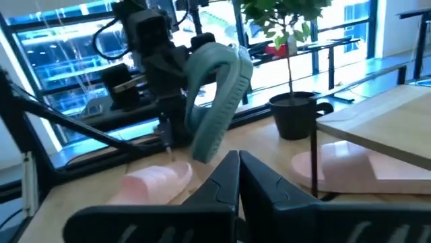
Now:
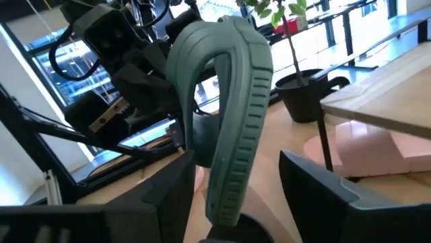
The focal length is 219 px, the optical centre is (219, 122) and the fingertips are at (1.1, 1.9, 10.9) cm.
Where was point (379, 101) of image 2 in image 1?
[365, 126]
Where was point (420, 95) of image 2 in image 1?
[397, 125]
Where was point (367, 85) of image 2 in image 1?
[356, 112]
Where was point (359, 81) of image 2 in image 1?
[349, 108]
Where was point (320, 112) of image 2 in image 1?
[314, 129]
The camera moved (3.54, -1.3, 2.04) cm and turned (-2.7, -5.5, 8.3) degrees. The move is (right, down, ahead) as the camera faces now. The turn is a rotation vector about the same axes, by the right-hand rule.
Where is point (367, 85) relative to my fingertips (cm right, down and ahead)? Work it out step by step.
In image 1: (356, 112)
Lens distortion: small
Corrected for the turn = (356, 112) rotated by (2.7, 5.5, -8.3) degrees = (384, 78)
Parallax in x = 384 - 367 = 17 px
Pixels from centre = 384 - 219 = 165 px
Depth = (focal length × move right - pixels from centre × move ahead) / parallax = (219 × 3.54 - 165 × 2.04) / 17 = (775.26 - 336.6) / 17 = 438.66 / 17 = 25.8 cm
Right of the camera ≈ 17.7 cm
Down from the camera ≈ -4.4 cm
From the fingertips = (right, down, depth) - fingertips = (17.7, -4.4, 25.8) - (1.1, 1.9, 10.9) = (16.6, -6.3, 14.9) cm
Between the fingers? no
